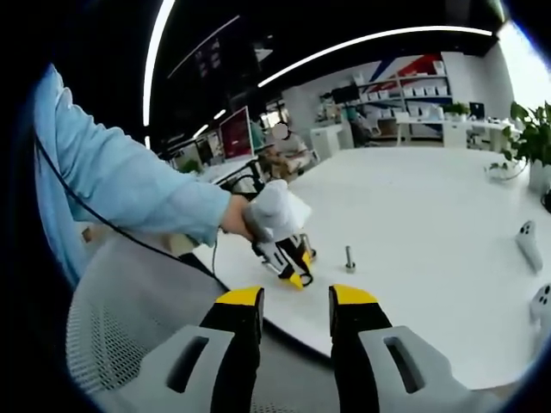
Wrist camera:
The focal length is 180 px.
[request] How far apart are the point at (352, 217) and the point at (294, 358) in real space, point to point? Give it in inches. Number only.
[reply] 15.2
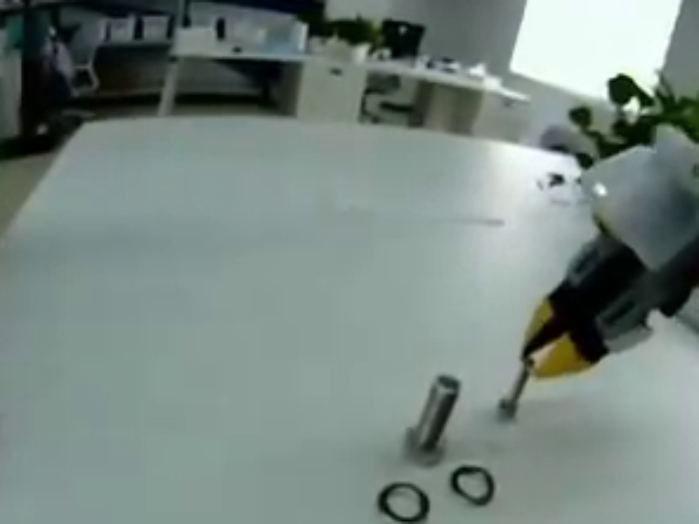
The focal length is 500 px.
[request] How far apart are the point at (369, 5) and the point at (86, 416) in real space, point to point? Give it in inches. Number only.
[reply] 230.2
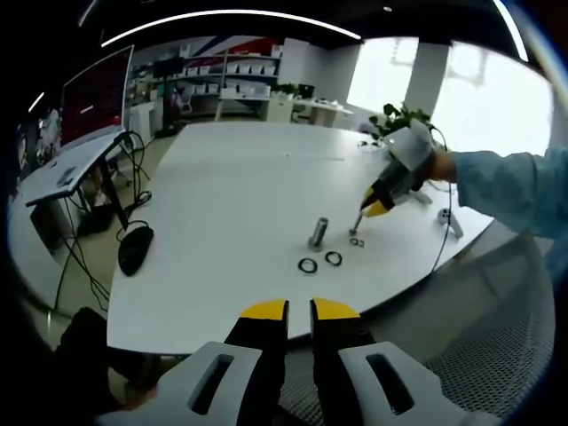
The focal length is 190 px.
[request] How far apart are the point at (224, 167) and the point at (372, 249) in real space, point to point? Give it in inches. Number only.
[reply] 19.8
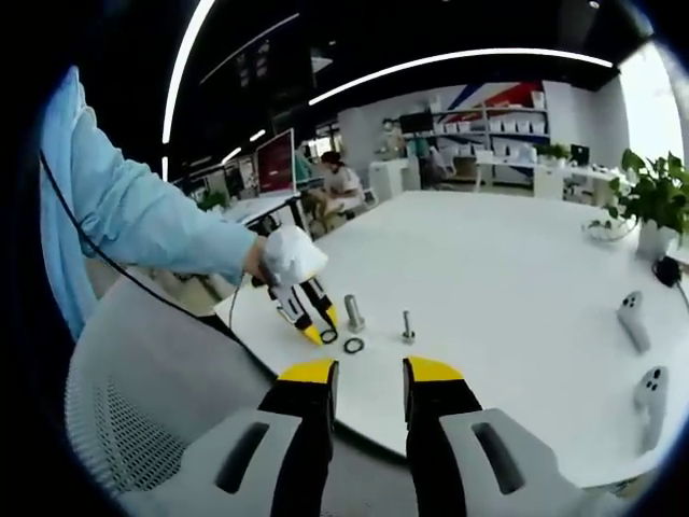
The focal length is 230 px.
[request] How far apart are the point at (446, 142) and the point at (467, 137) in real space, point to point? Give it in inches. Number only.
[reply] 24.7
